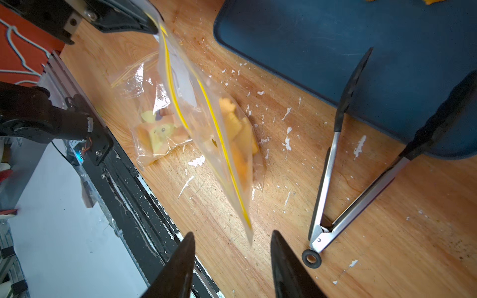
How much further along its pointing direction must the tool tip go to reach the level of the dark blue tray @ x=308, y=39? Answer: about 8.8 in
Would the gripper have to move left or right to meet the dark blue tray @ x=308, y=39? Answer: right
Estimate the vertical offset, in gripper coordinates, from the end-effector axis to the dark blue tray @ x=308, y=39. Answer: 4.2 in up
